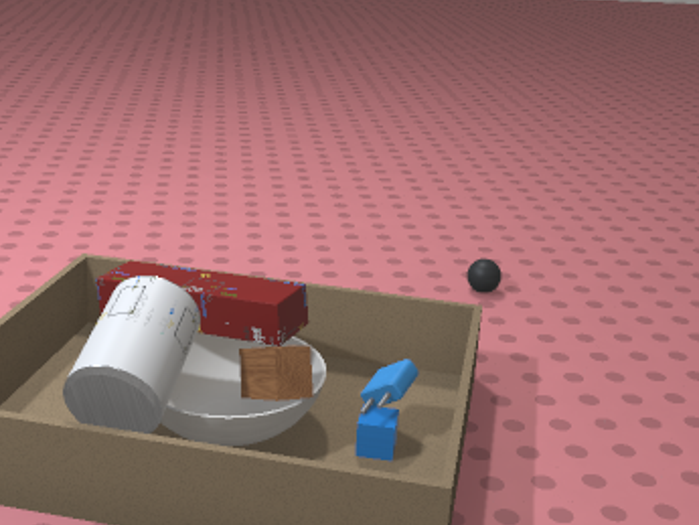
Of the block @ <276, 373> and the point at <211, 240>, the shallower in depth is the block @ <276, 373>.
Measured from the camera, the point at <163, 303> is 75.7 cm away.
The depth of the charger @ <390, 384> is 80.7 cm.
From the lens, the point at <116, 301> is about 76.0 cm away.
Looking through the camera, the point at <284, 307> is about 82.9 cm away.
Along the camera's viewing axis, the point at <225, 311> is 84.4 cm out.
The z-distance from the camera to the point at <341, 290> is 93.8 cm.
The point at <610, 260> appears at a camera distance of 126.2 cm.
